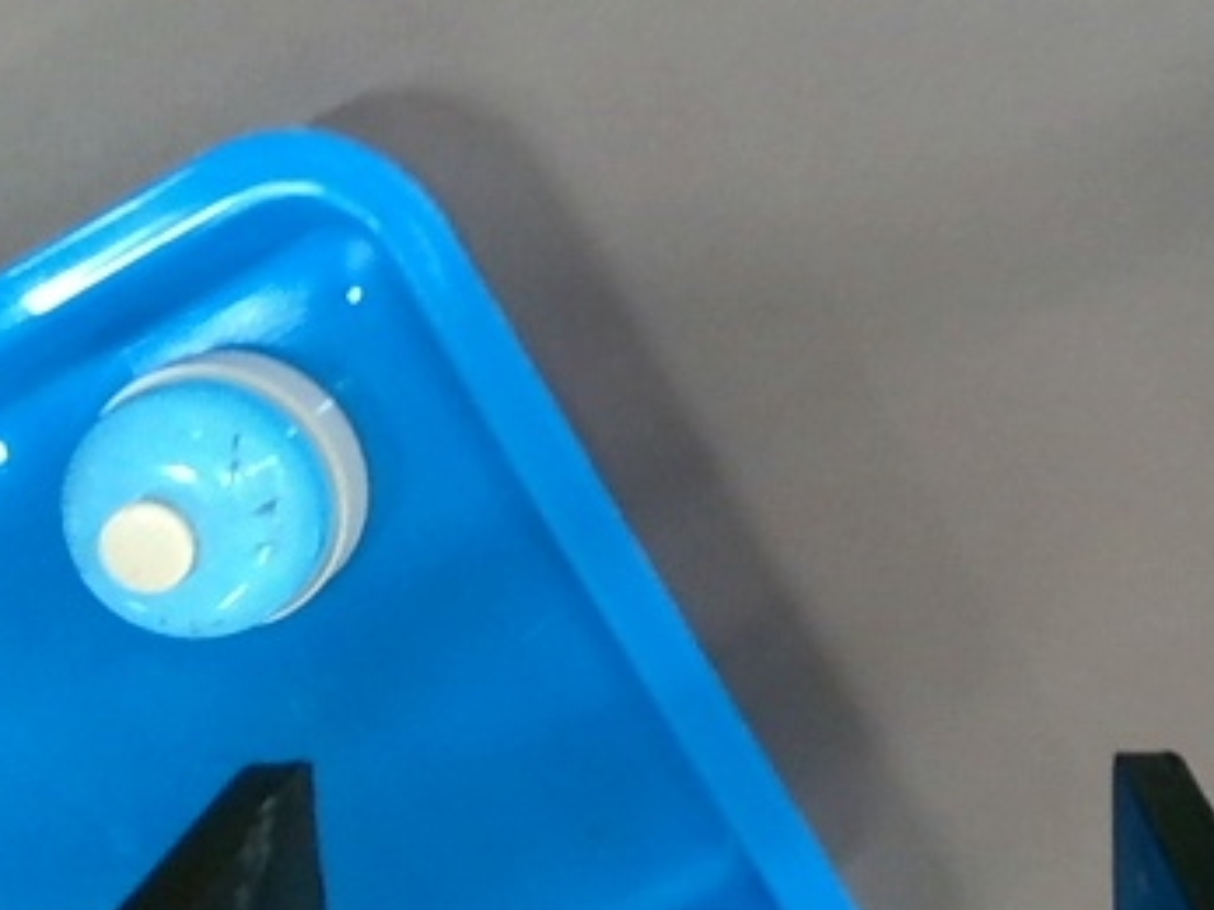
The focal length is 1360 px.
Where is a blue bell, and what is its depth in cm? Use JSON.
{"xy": [211, 491], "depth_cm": 28.2}
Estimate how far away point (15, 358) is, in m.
0.294
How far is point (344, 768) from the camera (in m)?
0.334
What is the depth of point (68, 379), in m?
0.314
